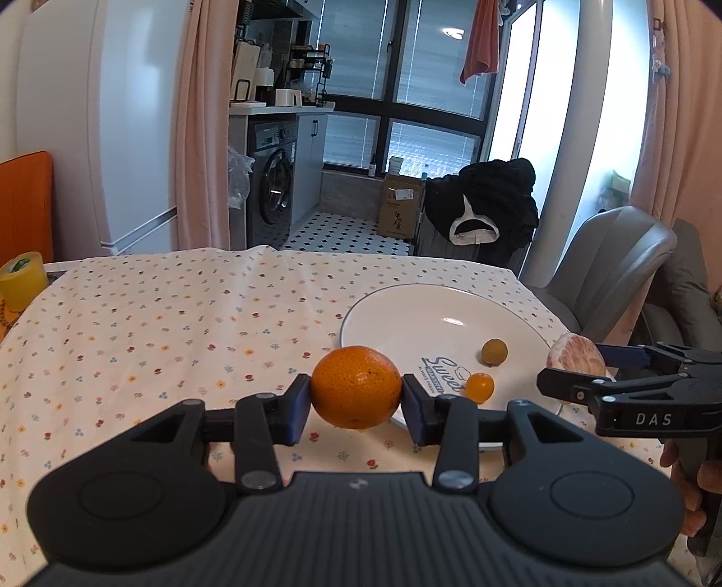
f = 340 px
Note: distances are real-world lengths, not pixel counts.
The estimated distance from the spot at pixel x=560, y=57 to the spot at pixel x=411, y=207 is 1.52 metres.
In the depth comparison of the spot at pixel x=428, y=20 and the spot at pixel x=535, y=108, the closer one is the spot at pixel x=535, y=108.
Of the spot at pixel x=322, y=45 and the spot at pixel x=560, y=57, the more remote from the camera is the spot at pixel x=322, y=45.
